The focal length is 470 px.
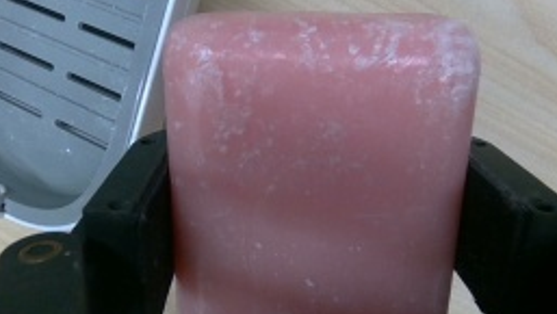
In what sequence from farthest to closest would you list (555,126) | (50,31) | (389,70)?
(555,126) > (50,31) > (389,70)

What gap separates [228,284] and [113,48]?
0.092m

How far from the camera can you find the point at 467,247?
0.086 meters

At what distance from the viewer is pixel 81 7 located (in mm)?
144

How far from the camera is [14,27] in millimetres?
153

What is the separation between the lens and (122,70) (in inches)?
5.63

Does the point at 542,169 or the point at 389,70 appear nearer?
the point at 389,70

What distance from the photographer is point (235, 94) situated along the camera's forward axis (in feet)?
0.242

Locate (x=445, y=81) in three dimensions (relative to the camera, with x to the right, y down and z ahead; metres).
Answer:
(0.025, -0.012, 0.072)

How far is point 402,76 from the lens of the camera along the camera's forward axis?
0.071 m

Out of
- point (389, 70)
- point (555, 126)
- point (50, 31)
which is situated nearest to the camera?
point (389, 70)

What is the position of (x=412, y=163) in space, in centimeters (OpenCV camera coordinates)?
(2.1, 0.1, 7.6)

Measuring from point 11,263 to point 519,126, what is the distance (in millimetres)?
173

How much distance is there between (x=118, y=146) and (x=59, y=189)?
0.040 metres

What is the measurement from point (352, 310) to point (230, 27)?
2.05 inches

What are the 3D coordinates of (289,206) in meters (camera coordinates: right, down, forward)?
(0.002, 0.008, 0.079)

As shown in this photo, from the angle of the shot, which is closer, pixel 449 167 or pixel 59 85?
pixel 449 167

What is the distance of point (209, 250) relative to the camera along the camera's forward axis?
83 mm

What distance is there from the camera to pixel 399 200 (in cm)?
7.8

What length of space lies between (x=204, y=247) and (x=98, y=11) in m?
0.095

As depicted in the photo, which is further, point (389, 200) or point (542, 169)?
point (542, 169)

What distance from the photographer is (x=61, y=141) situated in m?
0.155

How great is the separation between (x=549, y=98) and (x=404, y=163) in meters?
0.130
